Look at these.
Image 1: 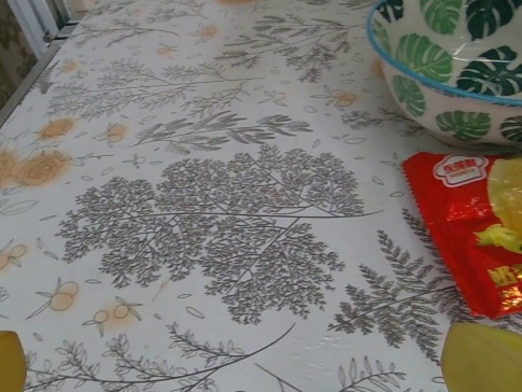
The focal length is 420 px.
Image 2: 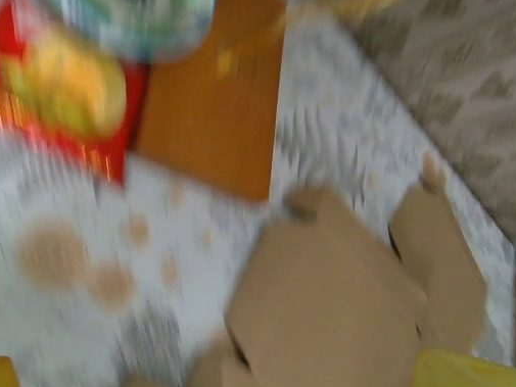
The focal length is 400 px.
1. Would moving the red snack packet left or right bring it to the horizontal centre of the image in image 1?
Left
